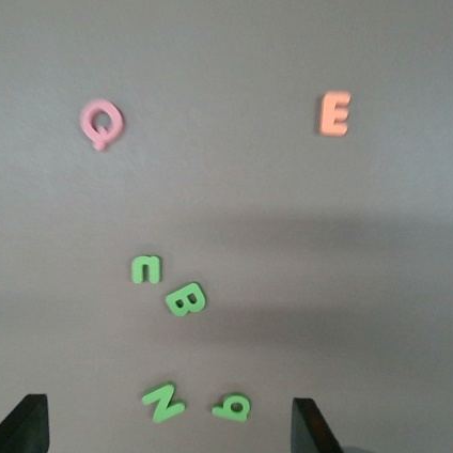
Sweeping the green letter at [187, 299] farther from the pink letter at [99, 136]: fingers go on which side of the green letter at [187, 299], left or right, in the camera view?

left

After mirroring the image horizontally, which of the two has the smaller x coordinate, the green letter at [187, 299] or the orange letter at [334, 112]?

the orange letter

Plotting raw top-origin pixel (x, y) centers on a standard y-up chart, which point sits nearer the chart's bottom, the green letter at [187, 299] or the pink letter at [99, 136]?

the pink letter

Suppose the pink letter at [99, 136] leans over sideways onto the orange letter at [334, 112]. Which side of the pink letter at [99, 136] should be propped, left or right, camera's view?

right

